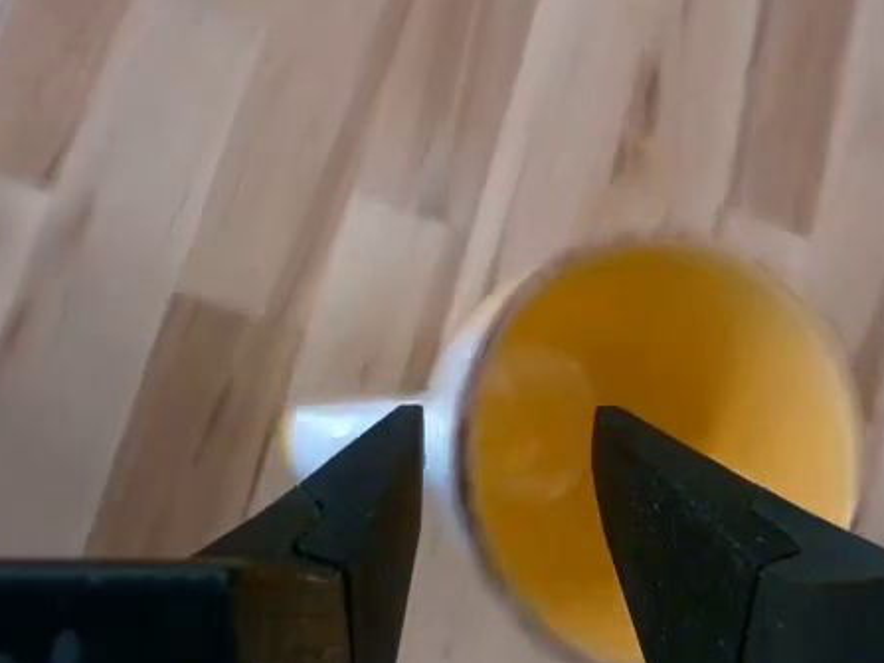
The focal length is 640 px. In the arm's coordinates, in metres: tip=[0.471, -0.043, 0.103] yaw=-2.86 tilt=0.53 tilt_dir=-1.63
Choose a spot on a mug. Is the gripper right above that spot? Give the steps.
Mug: at (655, 329)
Spot straight below the gripper: (427, 426)
Offset right in the picture: about 0.046 m
Offset up in the picture: about 0.024 m
Picture right, in the arm's axes = (cos(yaw), sin(yaw)) = (cos(-2.86), sin(-2.86)) = (-0.961, -0.278)
Picture up, in the arm's axes = (-sin(yaw), cos(yaw)) = (0.278, -0.961)
Move = offset right * picture right + offset up * picture up = 0.046 * (-0.961, -0.278) + 0.024 * (0.278, -0.961) = (-0.038, -0.036) m
New position = tip + move = (0.471, -0.043) + (-0.038, -0.036) = (0.433, -0.079) m
Distance to move = sqrt((-0.038)^2 + (-0.036)^2) = 0.052 m
Lined up (within 0.02 m)? 0.052 >= 0.02, so no
